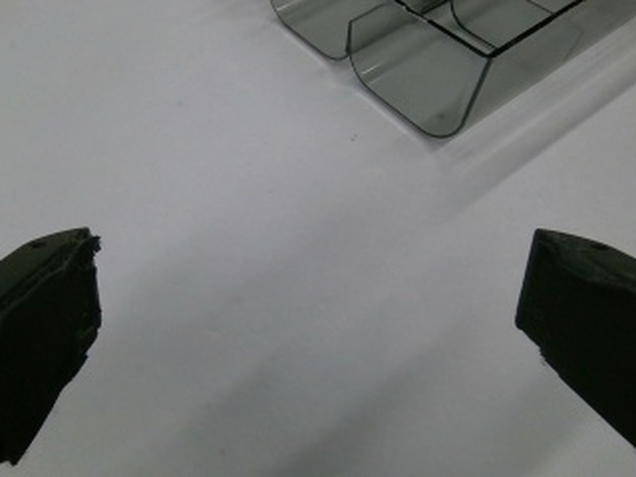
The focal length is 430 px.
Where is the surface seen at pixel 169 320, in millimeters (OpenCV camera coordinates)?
(-50, 28, 140)

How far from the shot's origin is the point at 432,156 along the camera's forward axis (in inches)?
6.87

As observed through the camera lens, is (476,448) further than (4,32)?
No

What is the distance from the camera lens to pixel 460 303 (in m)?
0.145

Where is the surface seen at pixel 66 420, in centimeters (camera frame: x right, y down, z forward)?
(-7.7, 5.6, 12.4)

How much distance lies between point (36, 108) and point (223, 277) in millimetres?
128

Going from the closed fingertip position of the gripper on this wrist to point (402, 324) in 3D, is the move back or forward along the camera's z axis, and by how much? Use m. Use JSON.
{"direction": "forward", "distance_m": 0.028}

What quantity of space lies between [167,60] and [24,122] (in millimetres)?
72

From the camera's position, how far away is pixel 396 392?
13.1 centimetres

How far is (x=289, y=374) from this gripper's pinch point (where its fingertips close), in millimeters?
40

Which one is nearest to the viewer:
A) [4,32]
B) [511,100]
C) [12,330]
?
[12,330]

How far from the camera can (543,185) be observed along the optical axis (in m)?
0.168

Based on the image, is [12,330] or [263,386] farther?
[263,386]

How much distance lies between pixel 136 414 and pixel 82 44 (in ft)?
0.611

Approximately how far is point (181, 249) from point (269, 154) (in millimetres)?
53

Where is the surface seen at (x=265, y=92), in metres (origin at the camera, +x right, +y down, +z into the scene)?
(-0.024, -0.065, 0.192)

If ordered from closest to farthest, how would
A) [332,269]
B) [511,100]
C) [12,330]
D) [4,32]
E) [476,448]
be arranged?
1. [12,330]
2. [476,448]
3. [332,269]
4. [511,100]
5. [4,32]

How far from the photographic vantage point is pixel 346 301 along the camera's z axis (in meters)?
0.145

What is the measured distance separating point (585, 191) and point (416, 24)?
0.087 m

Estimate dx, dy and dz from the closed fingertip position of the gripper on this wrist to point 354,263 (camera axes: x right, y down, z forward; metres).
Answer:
(0.014, 0.001, 0.038)

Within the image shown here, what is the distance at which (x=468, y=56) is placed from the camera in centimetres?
13.8

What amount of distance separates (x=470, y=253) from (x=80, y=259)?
0.406 feet

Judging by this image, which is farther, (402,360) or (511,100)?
(511,100)

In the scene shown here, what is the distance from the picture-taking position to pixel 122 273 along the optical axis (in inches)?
5.85

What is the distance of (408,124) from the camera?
0.599ft

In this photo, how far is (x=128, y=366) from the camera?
0.133m

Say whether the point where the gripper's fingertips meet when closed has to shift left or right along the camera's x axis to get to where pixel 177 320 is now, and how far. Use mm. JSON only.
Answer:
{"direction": "left", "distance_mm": 45}
